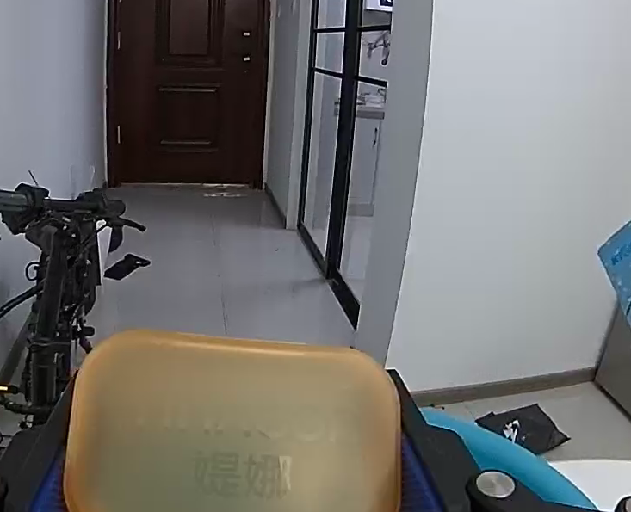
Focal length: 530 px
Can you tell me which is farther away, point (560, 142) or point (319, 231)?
Point (319, 231)
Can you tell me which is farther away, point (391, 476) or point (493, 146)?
Point (493, 146)
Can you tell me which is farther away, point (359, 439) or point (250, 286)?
Point (250, 286)
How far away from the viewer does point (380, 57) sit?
2.13 meters
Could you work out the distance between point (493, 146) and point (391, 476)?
1.49 meters
